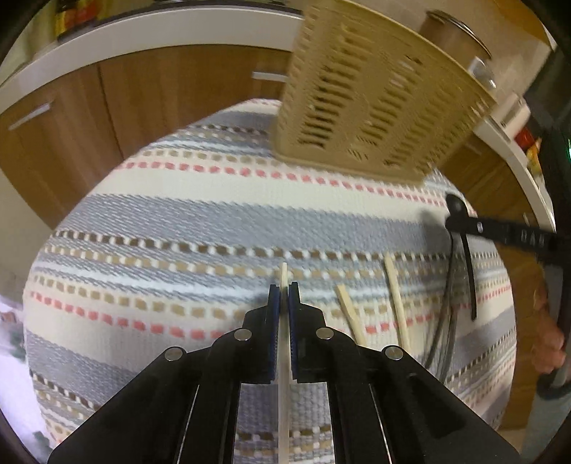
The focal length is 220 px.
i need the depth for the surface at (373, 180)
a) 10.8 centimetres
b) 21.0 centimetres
b)
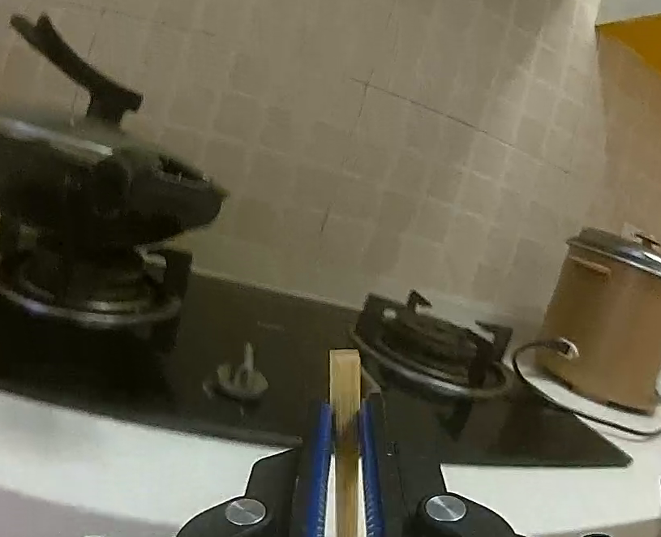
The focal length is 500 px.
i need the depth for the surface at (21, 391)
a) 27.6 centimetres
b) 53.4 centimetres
a)
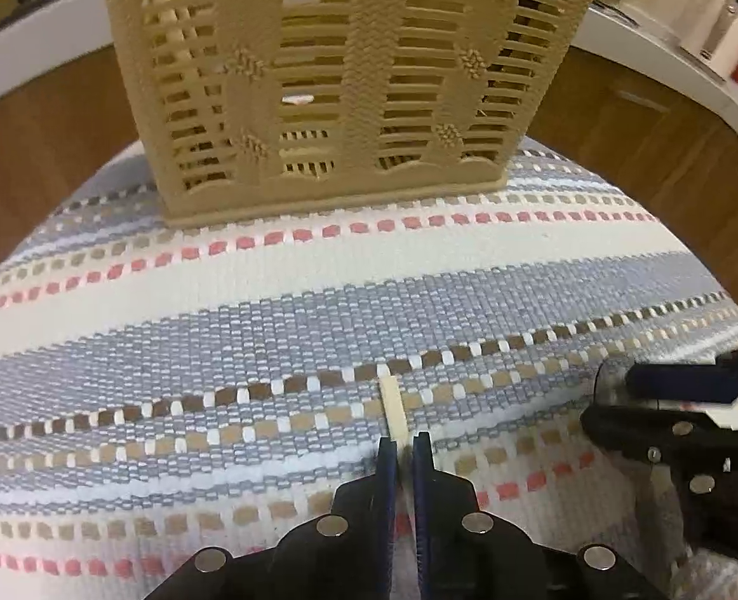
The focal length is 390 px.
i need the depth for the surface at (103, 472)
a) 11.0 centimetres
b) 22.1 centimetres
a)
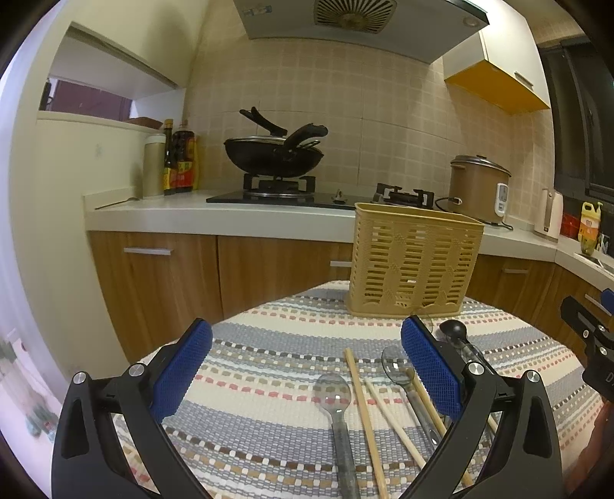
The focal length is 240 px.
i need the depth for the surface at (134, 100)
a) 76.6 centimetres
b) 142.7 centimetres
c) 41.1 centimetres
a)
